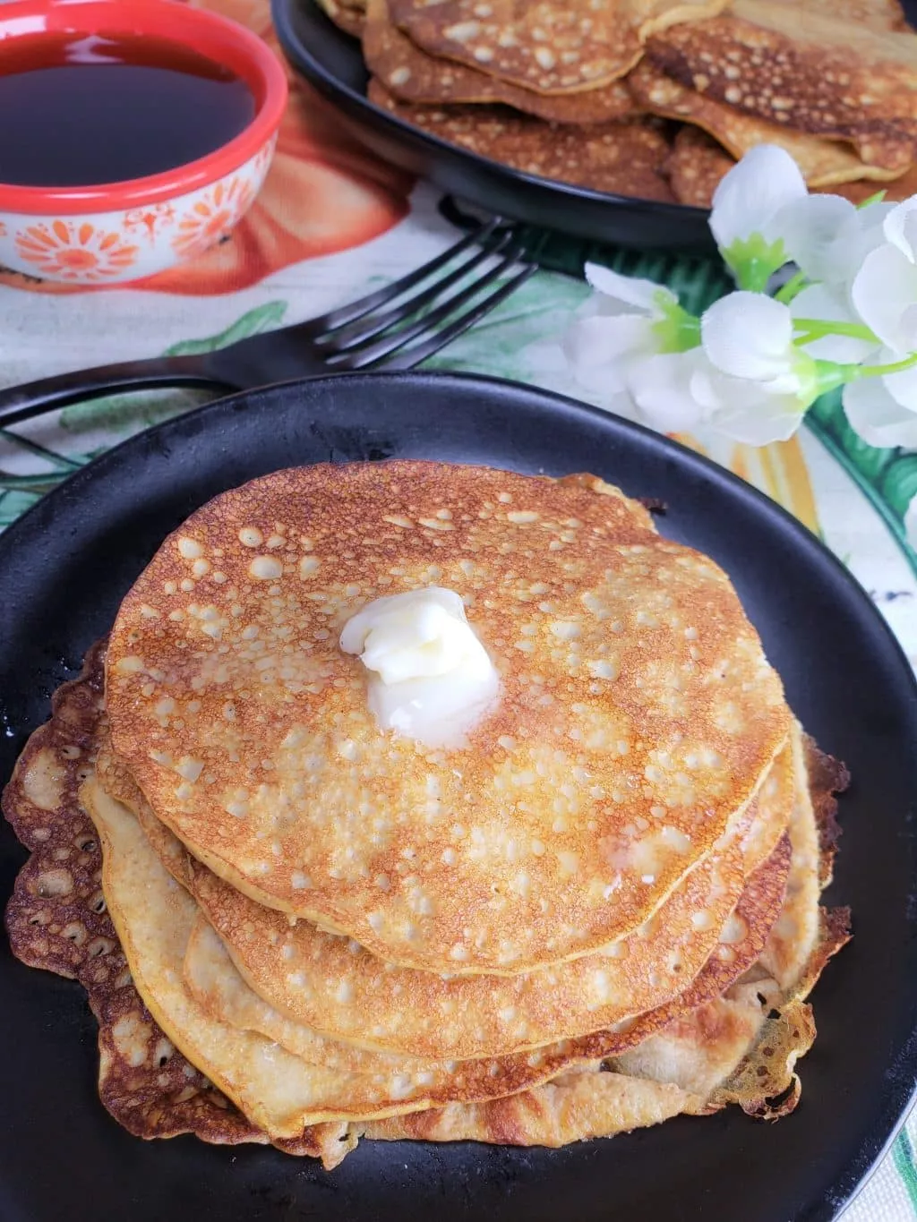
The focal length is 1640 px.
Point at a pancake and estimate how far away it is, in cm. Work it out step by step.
Pixel: (252, 1054)
Edge pixels: (106, 897), (716, 1078)
Apparent size = √((716 − 106)² + (1078 − 897)²) = 636 px
Physical size ≈ 11.5 cm
Depth = focal length × physical size / apparent size = 1640 × 11.5 / 636 = 29.7 cm
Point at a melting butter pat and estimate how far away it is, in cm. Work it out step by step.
Pixel: (424, 665)
Edge pixels: (381, 599), (466, 740)
Apparent size = √((466 − 381)² + (740 − 599)²) = 165 px
Physical size ≈ 3.0 cm
Depth = focal length × physical size / apparent size = 1640 × 3.0 / 165 = 29.8 cm
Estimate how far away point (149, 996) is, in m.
0.295
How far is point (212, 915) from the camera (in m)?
0.294
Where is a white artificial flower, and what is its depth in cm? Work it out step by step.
Pixel: (710, 400)
Edge pixels: (628, 378), (801, 422)
Apparent size = √((801 − 628)² + (422 − 378)²) = 179 px
Physical size ≈ 3.9 cm
Depth = focal length × physical size / apparent size = 1640 × 3.9 / 179 = 35.7 cm
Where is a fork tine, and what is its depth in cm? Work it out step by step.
Pixel: (392, 287)
Edge pixels: (304, 337), (501, 224)
Apparent size = √((501 − 304)² + (337 − 224)²) = 227 px
Physical size ≈ 5.8 cm
Depth = focal length × physical size / apparent size = 1640 × 5.8 / 227 = 41.9 cm
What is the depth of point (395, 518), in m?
0.344
